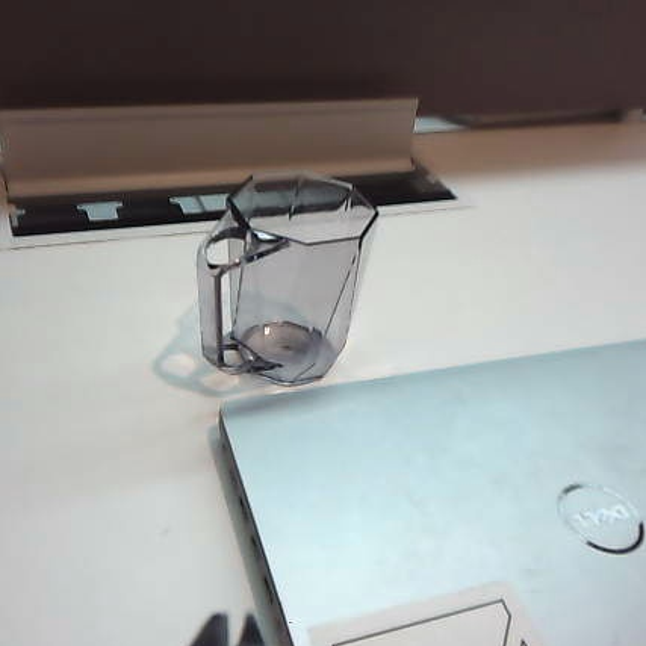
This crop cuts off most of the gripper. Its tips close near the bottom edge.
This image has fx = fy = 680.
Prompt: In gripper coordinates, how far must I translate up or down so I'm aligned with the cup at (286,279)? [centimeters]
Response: Down: 5 centimetres

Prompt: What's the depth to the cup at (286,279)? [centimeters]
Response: 35 centimetres

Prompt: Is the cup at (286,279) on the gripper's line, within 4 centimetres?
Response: No

